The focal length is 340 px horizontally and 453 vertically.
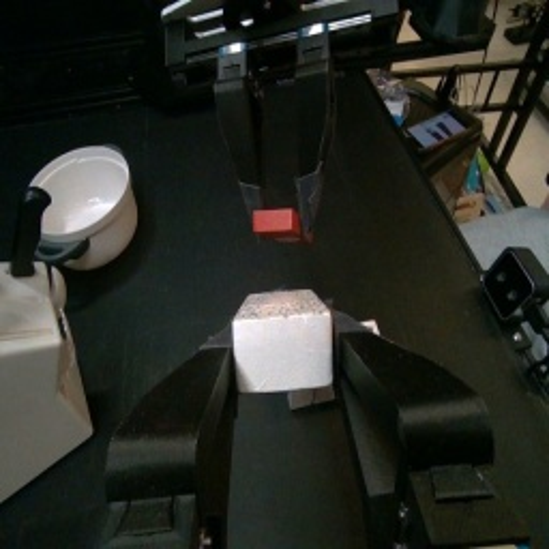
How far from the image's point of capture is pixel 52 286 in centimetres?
25.5

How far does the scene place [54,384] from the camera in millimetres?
248

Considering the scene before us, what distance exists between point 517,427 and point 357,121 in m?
0.393

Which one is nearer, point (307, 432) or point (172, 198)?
point (307, 432)

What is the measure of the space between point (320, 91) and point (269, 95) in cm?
46.7

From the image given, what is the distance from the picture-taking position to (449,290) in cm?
38.4

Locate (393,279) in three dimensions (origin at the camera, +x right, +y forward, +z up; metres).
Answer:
(0.138, 0.394, -0.003)

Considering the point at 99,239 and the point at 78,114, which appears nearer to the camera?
the point at 99,239

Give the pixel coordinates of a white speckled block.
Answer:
[286,329]

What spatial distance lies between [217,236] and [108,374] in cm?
17.5

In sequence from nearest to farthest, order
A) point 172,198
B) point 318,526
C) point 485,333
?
point 318,526, point 485,333, point 172,198

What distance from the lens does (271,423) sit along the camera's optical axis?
0.313 metres

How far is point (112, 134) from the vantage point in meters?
0.551

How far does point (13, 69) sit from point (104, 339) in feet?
1.437

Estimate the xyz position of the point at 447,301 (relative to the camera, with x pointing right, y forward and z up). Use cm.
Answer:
(19.3, 37.7, -2.1)

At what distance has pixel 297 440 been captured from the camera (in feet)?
1.002

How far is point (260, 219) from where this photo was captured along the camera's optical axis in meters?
0.179

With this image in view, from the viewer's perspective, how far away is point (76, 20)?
1.795 ft
